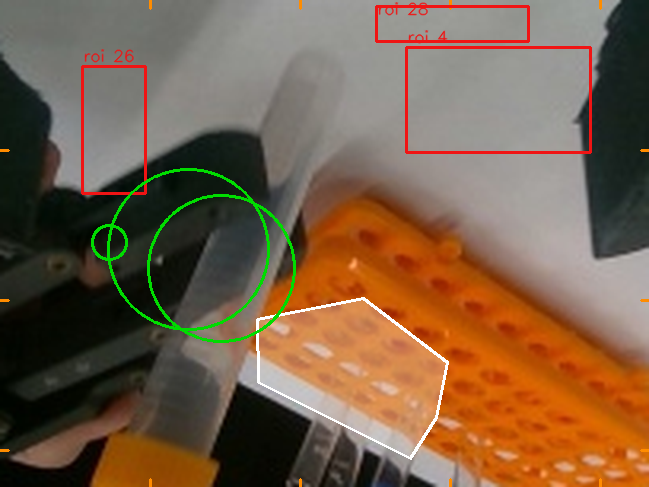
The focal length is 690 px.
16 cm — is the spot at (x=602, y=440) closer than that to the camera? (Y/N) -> N.
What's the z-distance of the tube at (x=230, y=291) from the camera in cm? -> 14.0
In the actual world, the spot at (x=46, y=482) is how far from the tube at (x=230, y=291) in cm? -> 95.5
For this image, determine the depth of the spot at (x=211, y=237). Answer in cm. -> 14.9
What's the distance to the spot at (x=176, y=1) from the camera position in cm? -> 27.8
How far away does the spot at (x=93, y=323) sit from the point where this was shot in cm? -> 18.4
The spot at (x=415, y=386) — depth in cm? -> 36.6
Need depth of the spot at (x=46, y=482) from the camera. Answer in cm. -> 97.0
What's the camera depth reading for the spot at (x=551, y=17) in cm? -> 23.0
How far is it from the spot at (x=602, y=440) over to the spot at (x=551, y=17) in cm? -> 22.9
